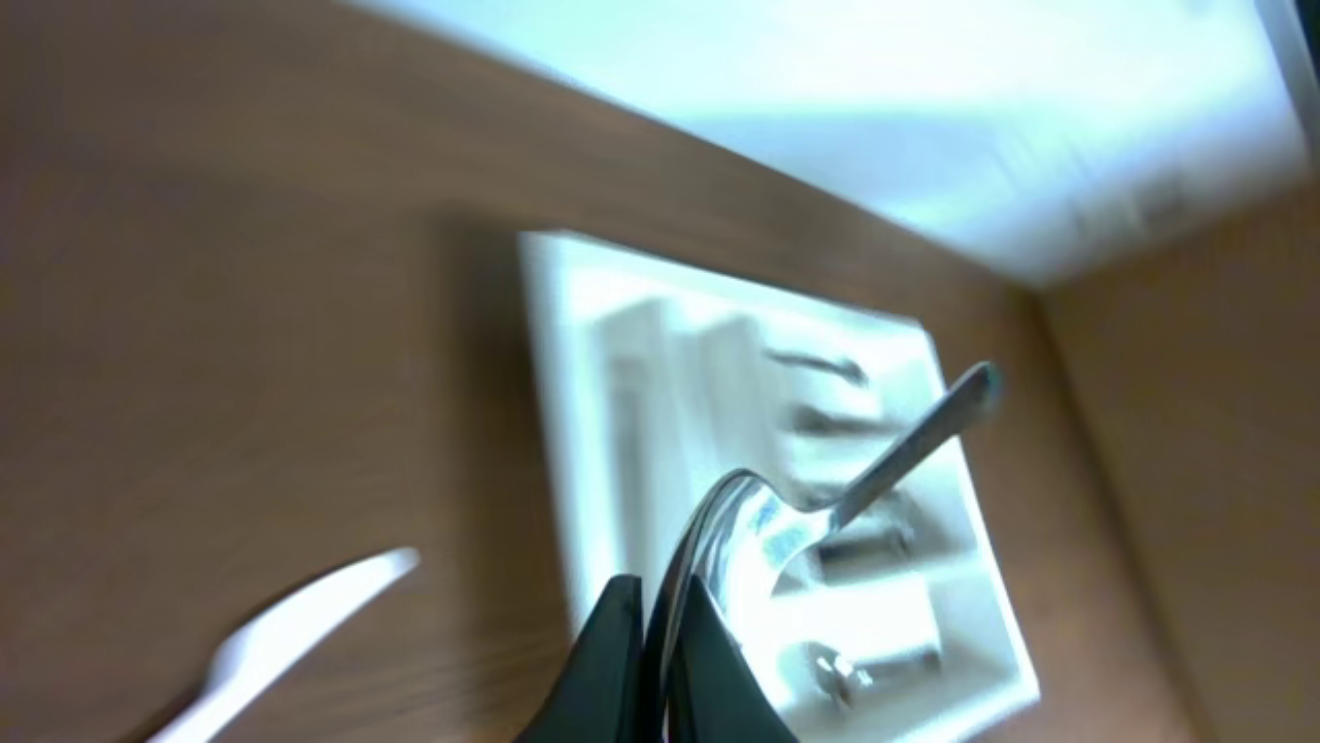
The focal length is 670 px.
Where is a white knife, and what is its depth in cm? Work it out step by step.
Pixel: (262, 649)
Edge pixels: (258, 615), (296, 661)
Apparent size = √((296 − 258)² + (661 − 615)²) = 60 px
Actual size ≈ 2.4 cm
Distance = focal length × actual size / apparent size = 670 × 2.4 / 60 = 26.8 cm
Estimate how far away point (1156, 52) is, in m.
0.602
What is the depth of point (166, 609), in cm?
24.8
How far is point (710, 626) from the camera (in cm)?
7.5
